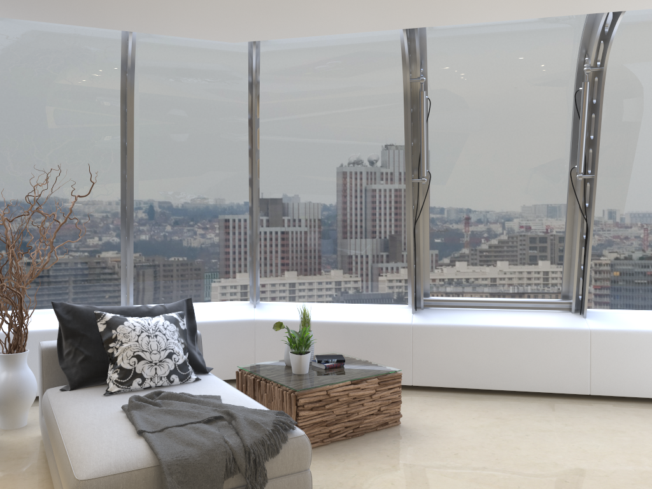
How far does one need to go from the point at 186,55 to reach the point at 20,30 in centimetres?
131

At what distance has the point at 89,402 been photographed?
3.39 meters

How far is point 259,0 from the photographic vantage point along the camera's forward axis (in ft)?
11.4

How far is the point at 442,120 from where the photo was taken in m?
5.17

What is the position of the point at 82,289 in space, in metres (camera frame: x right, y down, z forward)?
(-2.36, 0.44, 5.48)

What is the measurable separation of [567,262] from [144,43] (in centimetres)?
428

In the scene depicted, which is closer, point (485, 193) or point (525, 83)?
point (525, 83)

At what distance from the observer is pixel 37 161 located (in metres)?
5.01

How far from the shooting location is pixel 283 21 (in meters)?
3.82

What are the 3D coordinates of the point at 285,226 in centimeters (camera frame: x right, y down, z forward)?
(-41, -19, 579)

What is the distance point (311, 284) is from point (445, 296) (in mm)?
1378

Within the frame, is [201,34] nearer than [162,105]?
Yes

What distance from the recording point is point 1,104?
189 inches

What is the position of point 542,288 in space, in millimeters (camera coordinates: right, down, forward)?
(2091, 427, 5445)

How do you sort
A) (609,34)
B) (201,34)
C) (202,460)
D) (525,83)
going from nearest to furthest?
1. (202,460)
2. (201,34)
3. (609,34)
4. (525,83)

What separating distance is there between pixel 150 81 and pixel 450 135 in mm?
2765

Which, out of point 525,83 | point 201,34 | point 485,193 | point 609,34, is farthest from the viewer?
point 485,193

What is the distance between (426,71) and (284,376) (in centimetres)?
289

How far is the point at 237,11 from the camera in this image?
3647mm

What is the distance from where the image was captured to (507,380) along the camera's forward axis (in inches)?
200

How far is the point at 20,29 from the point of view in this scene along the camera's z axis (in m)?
4.49

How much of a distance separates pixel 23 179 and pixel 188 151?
4.79 ft

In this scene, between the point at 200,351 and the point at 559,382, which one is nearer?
the point at 200,351
